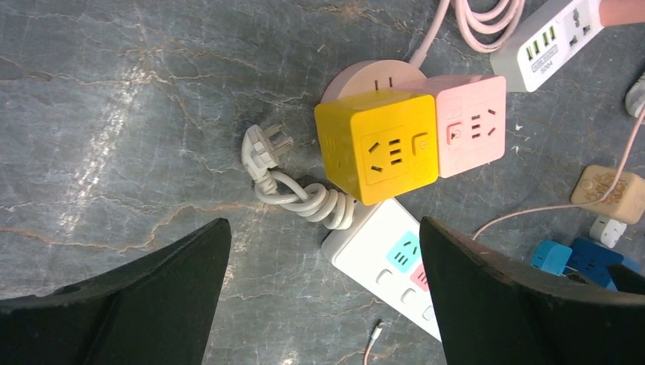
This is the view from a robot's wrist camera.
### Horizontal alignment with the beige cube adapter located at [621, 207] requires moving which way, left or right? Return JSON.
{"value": "right"}

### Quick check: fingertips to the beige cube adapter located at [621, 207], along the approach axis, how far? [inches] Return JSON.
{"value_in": 5.5}

